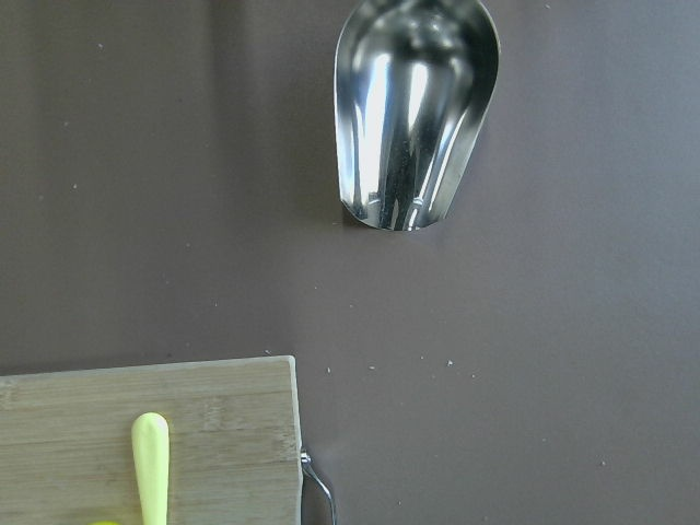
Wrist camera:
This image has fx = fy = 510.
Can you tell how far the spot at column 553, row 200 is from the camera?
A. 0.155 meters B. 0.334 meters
B. 0.334 meters
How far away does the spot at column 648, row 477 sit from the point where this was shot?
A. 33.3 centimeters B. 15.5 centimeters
A. 33.3 centimeters
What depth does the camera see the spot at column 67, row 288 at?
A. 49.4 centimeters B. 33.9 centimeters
B. 33.9 centimeters
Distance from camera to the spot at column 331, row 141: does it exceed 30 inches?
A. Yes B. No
B. No
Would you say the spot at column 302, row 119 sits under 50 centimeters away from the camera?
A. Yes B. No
A. Yes
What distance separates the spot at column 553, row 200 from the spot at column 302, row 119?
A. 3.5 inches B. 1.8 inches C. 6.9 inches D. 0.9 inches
C. 6.9 inches
